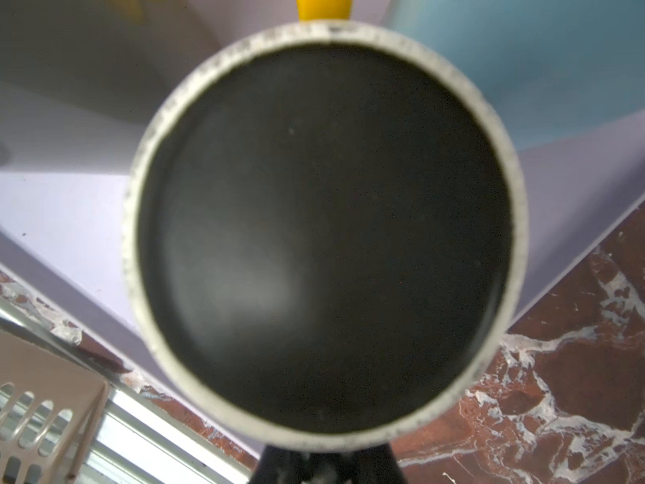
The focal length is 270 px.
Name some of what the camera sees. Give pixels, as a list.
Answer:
- black mug (323, 230)

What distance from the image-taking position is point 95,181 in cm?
14.3

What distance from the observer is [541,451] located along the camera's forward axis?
18.9cm

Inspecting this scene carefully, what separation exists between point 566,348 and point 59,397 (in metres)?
0.305

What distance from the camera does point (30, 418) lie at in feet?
0.485

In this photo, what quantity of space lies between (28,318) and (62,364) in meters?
0.034

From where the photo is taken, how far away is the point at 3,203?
0.144 m

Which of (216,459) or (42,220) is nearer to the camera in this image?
(42,220)

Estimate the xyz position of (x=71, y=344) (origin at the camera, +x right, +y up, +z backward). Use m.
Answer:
(-0.152, -0.058, -0.164)

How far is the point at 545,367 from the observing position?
0.175 metres

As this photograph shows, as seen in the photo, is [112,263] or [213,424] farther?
[213,424]

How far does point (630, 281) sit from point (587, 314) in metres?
0.030

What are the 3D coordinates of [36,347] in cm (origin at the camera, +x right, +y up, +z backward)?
(-16.4, -5.7, -15.5)

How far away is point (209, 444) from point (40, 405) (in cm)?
9.6

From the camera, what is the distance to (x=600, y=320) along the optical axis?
0.170 m

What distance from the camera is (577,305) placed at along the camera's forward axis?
0.549 feet

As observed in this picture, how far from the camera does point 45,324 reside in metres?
0.162
